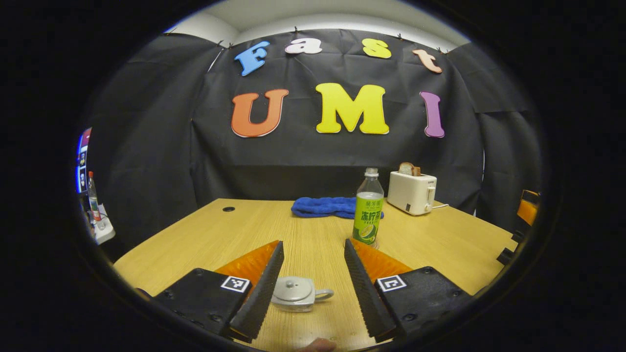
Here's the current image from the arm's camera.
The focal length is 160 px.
closer one (the lid knob at (291, 283), point (244, 214)): The lid knob at (291, 283)
point (197, 104) distance from lens: 63cm
distance between point (359, 97) and the lid knob at (291, 283): 78cm
point (290, 137) range from camera: 66cm
distance point (338, 249) to point (316, 68): 90cm
point (244, 214) distance from point (197, 104): 79cm
which farther point (428, 203) vs point (316, 68): Point (316, 68)
